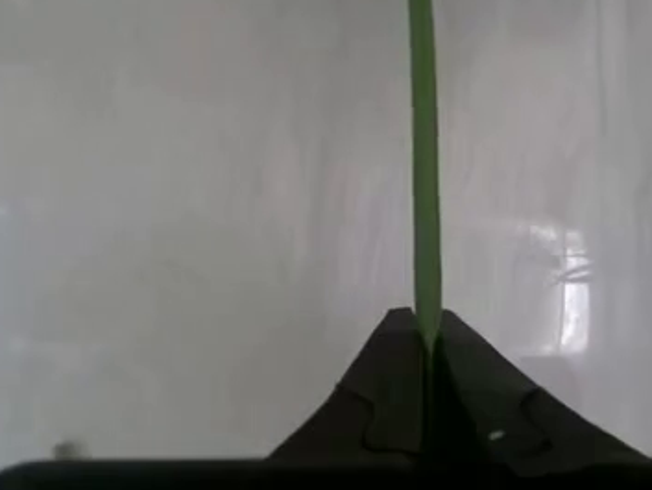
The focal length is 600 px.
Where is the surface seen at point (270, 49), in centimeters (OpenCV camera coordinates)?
(-1.8, -6.4, 19.5)

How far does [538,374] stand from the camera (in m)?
0.172

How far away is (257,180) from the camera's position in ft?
0.621

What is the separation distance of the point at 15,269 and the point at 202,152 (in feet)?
0.223

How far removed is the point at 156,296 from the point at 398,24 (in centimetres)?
11.5

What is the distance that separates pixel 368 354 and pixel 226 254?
0.109m

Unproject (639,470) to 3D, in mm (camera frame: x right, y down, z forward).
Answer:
(19, 14, 36)

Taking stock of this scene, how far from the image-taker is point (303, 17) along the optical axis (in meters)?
0.196

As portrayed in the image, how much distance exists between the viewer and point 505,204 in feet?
0.593

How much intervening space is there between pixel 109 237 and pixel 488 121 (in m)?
0.124

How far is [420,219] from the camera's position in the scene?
18.3 cm

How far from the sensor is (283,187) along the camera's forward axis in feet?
0.617

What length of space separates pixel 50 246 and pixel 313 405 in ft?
0.313

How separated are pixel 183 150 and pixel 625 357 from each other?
149 millimetres

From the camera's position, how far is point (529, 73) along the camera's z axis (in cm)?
18.6

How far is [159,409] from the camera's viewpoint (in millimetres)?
181

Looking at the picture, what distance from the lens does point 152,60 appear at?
19.9 cm

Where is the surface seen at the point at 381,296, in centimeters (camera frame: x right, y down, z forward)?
(1.7, 1.5, 18.0)
